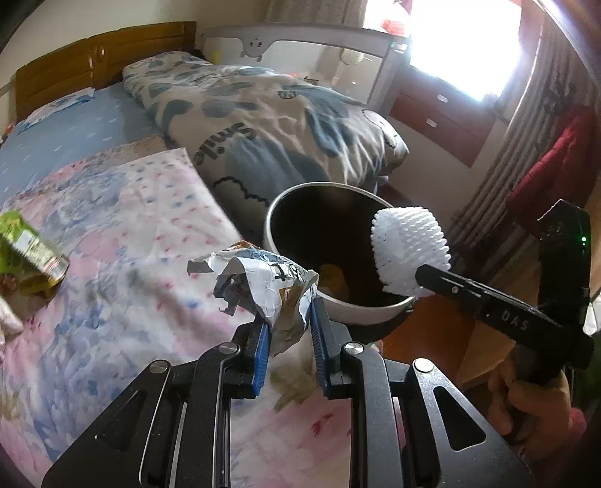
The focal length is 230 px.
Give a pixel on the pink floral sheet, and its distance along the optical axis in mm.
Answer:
(131, 233), 214 mm

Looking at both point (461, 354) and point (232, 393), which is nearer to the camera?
point (232, 393)

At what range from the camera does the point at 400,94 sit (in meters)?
1.176

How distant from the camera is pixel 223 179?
39.8 centimetres

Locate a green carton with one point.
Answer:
[26,255]

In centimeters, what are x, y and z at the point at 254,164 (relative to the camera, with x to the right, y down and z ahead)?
(-6.2, -14.8, 39.8)

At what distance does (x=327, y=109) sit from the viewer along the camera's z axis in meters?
0.509

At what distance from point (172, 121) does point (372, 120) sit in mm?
543

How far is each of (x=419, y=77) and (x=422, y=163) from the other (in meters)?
0.606

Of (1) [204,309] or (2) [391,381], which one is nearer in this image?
(2) [391,381]

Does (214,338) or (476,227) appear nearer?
(214,338)

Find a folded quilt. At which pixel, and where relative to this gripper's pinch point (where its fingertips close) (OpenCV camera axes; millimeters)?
[271,120], offset (-38, -310, 321)

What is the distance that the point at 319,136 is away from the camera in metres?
0.441

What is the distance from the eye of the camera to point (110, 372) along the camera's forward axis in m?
0.119

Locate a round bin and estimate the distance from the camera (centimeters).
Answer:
(289, 195), 28.9 centimeters

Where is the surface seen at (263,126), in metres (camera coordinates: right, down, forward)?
(-0.054, -0.254, 0.440)

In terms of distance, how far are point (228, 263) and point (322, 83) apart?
3.407ft

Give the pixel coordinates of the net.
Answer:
(407,244)

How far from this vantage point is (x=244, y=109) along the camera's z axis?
0.474 meters

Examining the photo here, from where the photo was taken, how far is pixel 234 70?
32.87 inches

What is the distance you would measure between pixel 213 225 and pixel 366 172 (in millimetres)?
383

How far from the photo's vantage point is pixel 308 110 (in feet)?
1.589
